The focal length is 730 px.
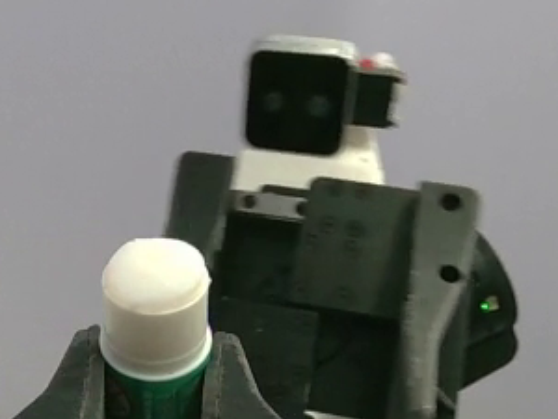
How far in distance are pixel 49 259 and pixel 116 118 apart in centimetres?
17.6

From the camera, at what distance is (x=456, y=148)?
2.467 ft

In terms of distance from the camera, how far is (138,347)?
116 millimetres

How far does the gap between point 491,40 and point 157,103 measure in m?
0.342

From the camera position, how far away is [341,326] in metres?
0.264

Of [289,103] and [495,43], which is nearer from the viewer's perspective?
[289,103]

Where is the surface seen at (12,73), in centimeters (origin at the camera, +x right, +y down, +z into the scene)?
(-30.0, -15.3, 80.2)

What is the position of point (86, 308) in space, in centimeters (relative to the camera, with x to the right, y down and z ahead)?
(-21.7, 11.1, 79.9)

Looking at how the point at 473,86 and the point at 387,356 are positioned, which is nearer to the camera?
the point at 387,356

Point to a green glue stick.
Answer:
[155, 418]

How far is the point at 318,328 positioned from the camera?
0.264m

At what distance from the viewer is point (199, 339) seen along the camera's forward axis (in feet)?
0.398

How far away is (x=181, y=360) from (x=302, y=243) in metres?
0.154

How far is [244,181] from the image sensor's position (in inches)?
11.59

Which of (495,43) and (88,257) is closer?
(495,43)

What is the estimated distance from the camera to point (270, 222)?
28.0 cm

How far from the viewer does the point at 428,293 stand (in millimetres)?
234

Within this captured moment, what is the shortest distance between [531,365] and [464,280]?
0.558 meters
